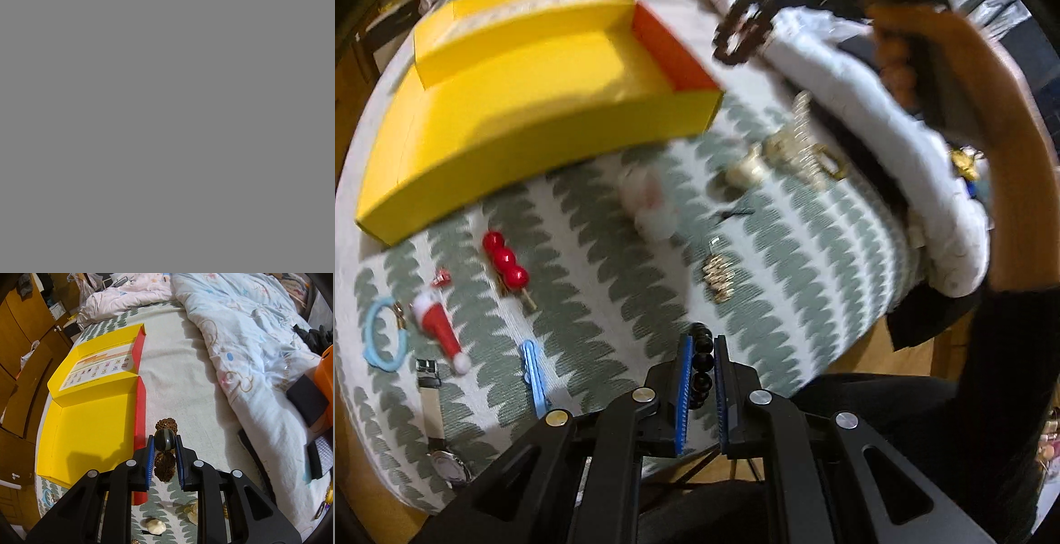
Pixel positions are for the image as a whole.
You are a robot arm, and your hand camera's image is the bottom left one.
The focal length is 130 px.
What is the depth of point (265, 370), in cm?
24.0
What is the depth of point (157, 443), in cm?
10.6
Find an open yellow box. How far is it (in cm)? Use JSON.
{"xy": [89, 431], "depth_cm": 28.3}
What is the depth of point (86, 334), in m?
0.588
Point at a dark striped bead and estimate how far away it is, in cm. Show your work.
Location: (164, 443)
Edges: (165, 428), (165, 451)
Apparent size = 451 - 428 = 23 px
Physical size ≈ 1.9 cm
Depth = focal length * physical size / apparent size = 130 * 1.9 / 23 = 10.7 cm
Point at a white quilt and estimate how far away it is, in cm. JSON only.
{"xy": [249, 346], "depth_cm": 24.8}
